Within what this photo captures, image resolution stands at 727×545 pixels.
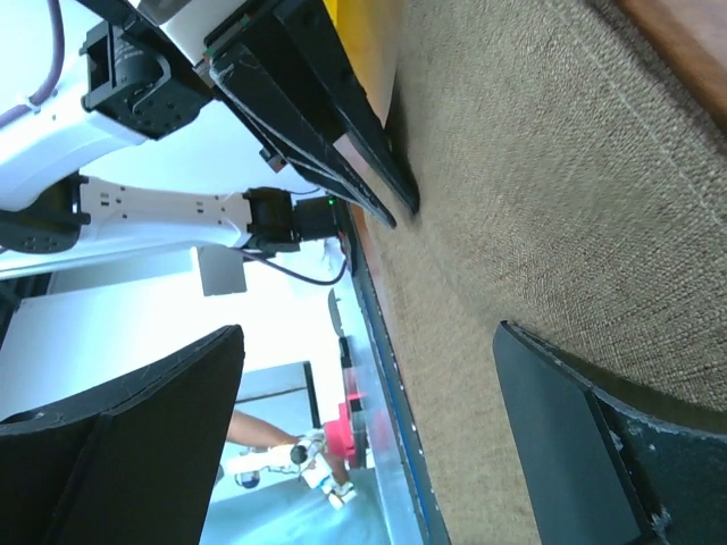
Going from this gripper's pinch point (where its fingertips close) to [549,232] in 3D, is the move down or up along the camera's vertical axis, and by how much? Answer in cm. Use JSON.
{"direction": "up", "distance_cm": 3.2}

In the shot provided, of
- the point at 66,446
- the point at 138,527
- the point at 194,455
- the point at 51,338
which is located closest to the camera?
the point at 66,446

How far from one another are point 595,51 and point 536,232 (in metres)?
0.053

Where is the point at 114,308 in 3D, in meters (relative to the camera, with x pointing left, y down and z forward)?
(1.793, 0.199, 3.075)

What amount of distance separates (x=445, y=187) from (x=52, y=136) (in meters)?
0.305

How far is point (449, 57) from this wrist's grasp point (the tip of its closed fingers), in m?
0.116

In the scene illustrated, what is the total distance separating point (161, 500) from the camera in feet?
0.302

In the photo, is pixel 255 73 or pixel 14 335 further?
pixel 14 335

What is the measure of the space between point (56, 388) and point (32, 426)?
11.368 ft

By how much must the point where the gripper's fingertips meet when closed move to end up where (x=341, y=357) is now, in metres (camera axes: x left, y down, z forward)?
(0.073, 0.166, 0.911)

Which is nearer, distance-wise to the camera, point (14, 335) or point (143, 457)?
point (143, 457)

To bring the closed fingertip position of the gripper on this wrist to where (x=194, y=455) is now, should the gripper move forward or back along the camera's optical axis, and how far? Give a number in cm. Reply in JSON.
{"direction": "back", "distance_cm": 4.2}

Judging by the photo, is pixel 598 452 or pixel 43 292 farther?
pixel 43 292

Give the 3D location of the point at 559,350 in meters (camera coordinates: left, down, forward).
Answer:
(-0.058, 0.022, 0.137)

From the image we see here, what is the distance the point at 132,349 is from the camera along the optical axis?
9.611 feet

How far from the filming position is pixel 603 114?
0.326 feet

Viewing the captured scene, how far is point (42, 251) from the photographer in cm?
45.7

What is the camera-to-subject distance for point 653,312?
96 mm

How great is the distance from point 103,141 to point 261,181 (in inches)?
25.24

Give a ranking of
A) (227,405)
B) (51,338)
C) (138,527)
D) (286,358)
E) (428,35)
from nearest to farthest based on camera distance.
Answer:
(138,527), (227,405), (428,35), (286,358), (51,338)

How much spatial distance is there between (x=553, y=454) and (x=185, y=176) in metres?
0.941

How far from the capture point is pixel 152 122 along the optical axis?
32.2 centimetres

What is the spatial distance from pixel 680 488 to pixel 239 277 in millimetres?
1507

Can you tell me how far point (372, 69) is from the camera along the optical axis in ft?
1.060

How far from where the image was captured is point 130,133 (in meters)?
0.334

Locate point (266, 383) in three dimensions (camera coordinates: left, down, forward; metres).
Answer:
(0.650, 0.634, 2.732)

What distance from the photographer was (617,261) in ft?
0.341
